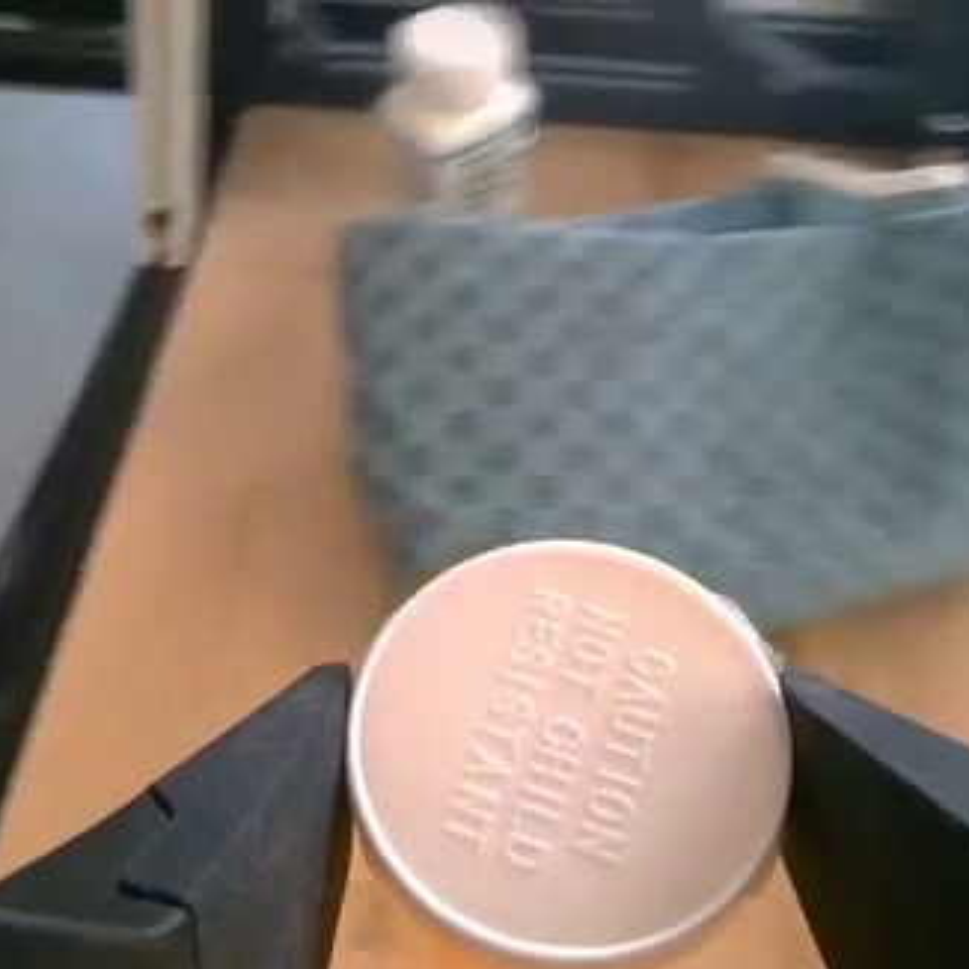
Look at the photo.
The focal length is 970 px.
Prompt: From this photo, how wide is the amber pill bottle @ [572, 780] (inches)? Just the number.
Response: 1.7

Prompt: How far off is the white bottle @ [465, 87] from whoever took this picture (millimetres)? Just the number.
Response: 326

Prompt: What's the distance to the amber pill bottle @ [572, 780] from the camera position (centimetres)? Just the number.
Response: 9.2

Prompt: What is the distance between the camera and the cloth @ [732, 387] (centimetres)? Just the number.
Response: 29.2

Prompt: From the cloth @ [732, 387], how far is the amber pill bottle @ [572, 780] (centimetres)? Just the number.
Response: 22.3

